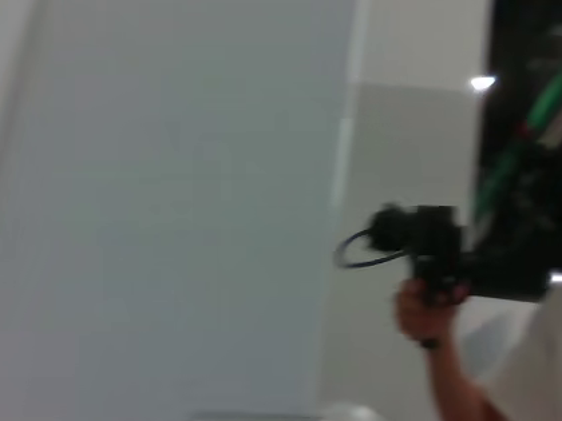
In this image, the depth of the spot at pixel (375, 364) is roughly 1.992 m.
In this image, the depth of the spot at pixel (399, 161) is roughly 2.185 m.
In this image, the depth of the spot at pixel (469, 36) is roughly 2.316 m.
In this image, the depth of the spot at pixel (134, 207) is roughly 0.907 m.
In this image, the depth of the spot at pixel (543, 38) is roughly 5.671 m.
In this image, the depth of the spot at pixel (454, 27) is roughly 2.328 m.
